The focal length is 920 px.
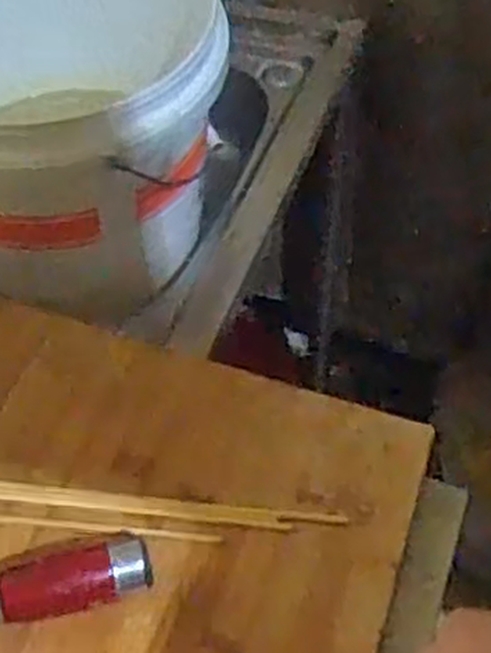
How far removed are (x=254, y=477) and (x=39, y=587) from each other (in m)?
0.144

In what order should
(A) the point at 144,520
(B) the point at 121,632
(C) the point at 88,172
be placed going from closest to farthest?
(B) the point at 121,632
(A) the point at 144,520
(C) the point at 88,172

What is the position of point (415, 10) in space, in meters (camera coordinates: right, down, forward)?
(0.212, -0.400, 1.162)

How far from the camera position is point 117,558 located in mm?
506

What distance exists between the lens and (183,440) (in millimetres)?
583

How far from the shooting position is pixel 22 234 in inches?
30.91

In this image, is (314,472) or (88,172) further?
(88,172)

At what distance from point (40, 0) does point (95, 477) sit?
0.577 metres

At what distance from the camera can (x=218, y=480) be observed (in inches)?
22.42

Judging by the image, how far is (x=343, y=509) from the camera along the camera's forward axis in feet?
1.851

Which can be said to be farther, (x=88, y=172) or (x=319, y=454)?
(x=88, y=172)

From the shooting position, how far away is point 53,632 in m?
0.499

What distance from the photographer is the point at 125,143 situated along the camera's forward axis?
0.701 m

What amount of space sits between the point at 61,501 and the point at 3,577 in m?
0.068

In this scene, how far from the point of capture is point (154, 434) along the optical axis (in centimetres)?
58.4

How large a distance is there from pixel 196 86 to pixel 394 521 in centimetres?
36.7

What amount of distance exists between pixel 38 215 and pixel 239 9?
0.575 meters

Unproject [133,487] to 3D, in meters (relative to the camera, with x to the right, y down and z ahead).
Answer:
(-0.070, 0.098, 0.570)

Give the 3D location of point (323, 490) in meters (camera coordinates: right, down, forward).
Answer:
(0.045, 0.097, 0.571)

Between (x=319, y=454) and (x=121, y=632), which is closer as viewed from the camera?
(x=121, y=632)

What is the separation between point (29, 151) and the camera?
0.683m

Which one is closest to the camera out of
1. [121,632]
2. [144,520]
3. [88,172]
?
[121,632]

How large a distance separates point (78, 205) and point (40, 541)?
0.309 metres
